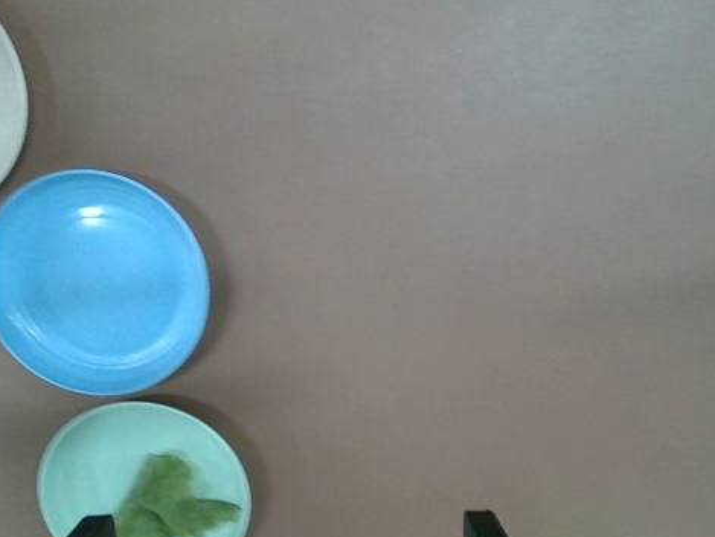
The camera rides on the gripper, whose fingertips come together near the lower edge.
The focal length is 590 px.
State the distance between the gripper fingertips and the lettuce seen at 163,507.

43.7 cm

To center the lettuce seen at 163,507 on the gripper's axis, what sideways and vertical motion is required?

left by 14.4 cm / down by 17.4 cm

